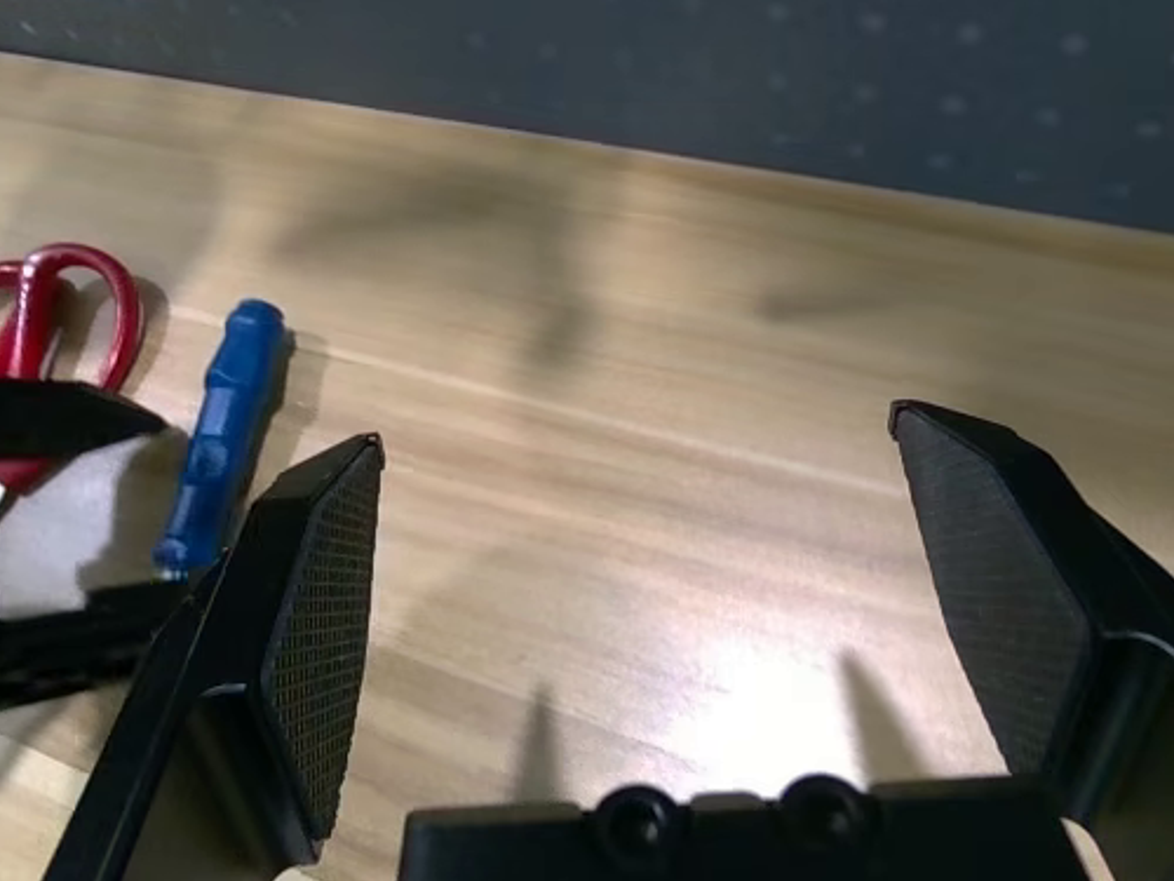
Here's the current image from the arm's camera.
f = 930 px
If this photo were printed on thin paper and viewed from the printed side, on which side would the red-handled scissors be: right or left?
left
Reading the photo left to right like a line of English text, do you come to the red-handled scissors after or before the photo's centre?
before
